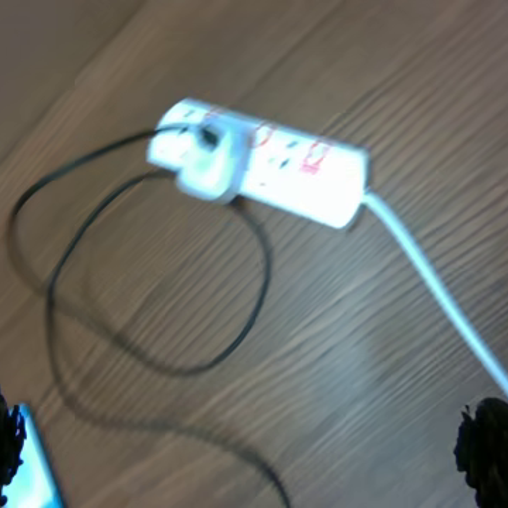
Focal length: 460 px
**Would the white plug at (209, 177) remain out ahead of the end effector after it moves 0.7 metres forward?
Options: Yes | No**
No

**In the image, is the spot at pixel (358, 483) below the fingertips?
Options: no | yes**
yes

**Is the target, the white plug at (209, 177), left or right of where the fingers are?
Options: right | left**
left

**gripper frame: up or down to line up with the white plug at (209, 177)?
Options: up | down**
down

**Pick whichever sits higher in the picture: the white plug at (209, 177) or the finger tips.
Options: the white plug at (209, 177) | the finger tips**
the white plug at (209, 177)

